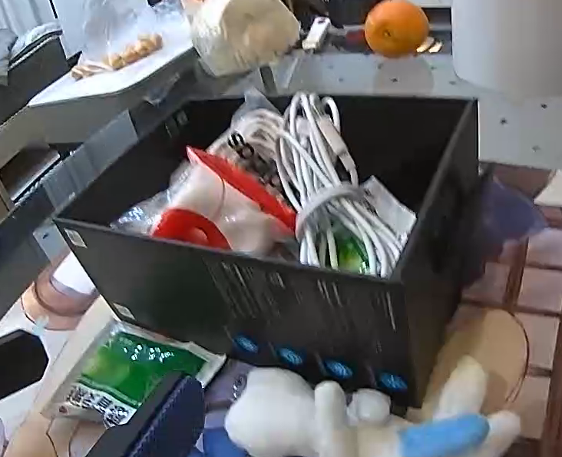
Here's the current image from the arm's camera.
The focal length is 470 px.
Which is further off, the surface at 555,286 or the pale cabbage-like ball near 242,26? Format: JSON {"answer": "pale cabbage-like ball near 242,26"}
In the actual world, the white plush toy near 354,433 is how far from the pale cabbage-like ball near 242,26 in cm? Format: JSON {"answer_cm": 48.1}
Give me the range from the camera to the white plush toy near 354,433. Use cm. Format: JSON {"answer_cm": 14.2}
